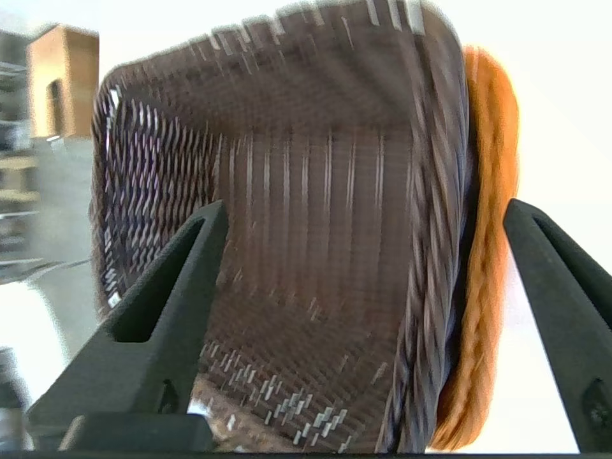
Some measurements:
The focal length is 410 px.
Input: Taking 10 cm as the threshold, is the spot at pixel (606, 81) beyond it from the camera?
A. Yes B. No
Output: A
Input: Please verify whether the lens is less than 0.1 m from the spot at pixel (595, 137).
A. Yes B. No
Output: B
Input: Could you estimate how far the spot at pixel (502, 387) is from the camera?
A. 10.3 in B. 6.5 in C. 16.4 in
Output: A
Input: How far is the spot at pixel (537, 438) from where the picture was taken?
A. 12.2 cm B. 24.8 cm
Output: B
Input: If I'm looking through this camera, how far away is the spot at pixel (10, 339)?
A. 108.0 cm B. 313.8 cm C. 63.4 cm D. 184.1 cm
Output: A
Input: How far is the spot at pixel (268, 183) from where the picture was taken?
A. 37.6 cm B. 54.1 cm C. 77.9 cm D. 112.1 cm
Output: A
